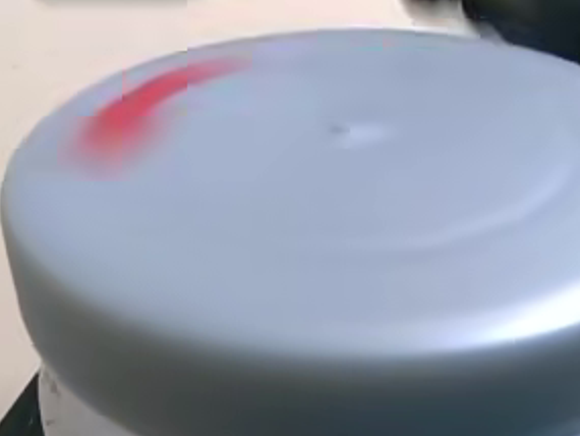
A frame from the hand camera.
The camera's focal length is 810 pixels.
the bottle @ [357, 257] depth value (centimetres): 6
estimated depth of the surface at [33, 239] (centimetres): 6
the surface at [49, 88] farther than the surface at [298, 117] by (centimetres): 31
